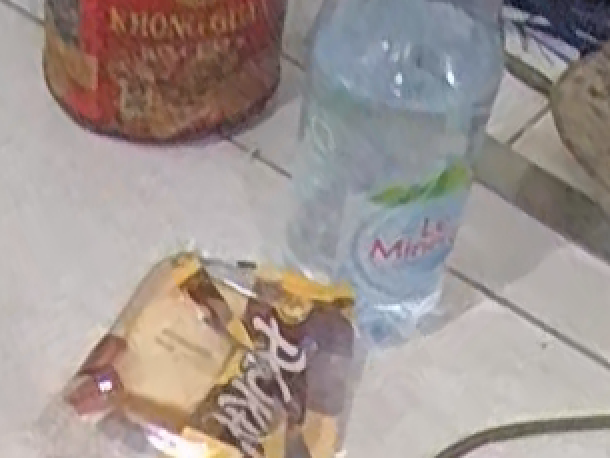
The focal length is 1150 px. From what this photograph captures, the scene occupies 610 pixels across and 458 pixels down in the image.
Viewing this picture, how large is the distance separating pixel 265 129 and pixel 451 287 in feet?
0.525

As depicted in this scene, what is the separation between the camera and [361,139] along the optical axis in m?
0.554

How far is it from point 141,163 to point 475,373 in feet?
0.760

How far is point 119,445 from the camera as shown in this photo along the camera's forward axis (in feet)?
1.702

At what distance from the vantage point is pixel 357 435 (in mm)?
553

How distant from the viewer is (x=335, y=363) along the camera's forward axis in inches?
22.16

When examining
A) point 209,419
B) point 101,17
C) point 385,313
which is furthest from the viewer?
point 101,17

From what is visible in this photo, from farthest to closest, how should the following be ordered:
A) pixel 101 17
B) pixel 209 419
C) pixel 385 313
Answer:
pixel 101 17 > pixel 385 313 > pixel 209 419

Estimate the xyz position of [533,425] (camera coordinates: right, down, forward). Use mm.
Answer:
(110, 94, 576)

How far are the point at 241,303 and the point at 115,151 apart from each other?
0.162 meters

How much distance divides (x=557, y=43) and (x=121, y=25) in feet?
1.125

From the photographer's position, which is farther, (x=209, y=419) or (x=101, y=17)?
(x=101, y=17)

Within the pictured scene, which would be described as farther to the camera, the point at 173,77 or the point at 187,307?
the point at 173,77

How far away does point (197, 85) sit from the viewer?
663 millimetres

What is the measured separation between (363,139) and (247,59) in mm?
148

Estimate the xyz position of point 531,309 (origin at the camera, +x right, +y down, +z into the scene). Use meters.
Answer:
(0.121, 0.042, 0.634)

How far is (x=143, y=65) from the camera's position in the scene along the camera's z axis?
25.33 inches

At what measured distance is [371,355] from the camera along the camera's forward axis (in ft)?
1.910

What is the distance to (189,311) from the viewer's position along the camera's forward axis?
1.844 feet

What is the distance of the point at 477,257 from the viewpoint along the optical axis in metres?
0.681

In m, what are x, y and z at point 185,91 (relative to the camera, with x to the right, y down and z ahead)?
(-0.070, -0.081, 0.664)

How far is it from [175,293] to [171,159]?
0.465 feet

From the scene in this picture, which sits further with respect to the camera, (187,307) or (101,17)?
(101,17)
